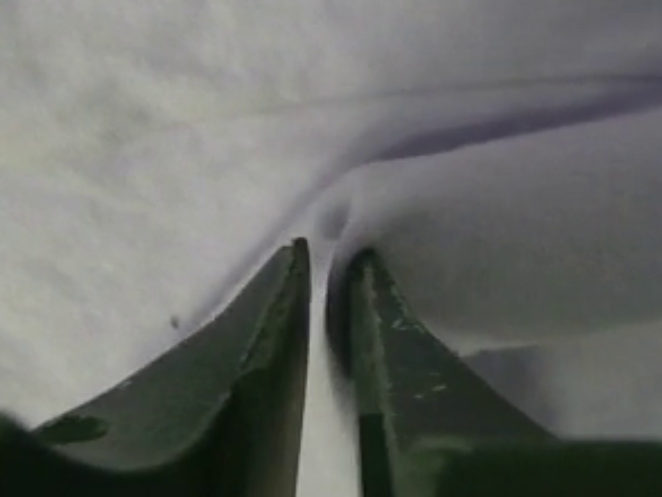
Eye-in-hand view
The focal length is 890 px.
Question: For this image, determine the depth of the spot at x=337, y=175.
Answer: around 7.0 inches

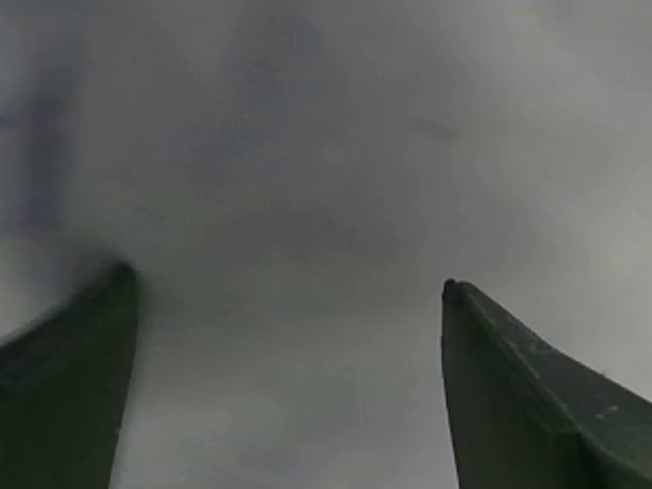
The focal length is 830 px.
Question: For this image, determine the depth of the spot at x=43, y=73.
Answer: around 4.9 inches

